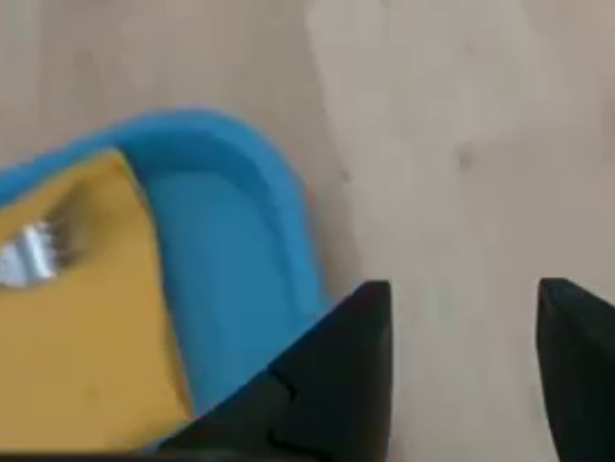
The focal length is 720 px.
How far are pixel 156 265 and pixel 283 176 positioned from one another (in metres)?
0.06

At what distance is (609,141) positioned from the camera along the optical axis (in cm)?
26.9

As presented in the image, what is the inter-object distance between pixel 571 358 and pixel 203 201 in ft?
0.81

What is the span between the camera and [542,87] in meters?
0.28

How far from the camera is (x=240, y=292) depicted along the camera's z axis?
0.30 m

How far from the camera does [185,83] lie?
1.127 feet

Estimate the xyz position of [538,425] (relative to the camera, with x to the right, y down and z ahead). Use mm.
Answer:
(81, 68, 248)

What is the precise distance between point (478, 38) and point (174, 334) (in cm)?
17.6

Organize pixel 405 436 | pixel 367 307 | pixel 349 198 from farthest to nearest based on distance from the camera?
pixel 349 198 > pixel 405 436 > pixel 367 307

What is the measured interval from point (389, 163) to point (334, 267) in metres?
0.05

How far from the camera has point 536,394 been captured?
0.825ft

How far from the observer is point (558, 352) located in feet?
0.30

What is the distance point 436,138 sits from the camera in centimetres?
29.4

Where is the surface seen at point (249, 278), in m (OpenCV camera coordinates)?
(-0.023, 0.019, 0.300)

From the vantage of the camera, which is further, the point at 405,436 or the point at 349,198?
the point at 349,198

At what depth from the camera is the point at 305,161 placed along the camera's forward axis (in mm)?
311

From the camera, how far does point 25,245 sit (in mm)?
325

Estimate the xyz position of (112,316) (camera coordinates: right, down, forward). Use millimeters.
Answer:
(-78, 34, 305)

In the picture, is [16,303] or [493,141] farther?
[16,303]

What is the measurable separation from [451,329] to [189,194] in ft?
0.43

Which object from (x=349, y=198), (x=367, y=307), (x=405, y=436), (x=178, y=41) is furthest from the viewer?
(x=178, y=41)

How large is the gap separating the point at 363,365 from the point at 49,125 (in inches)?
12.67

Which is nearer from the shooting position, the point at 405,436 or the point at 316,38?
the point at 405,436
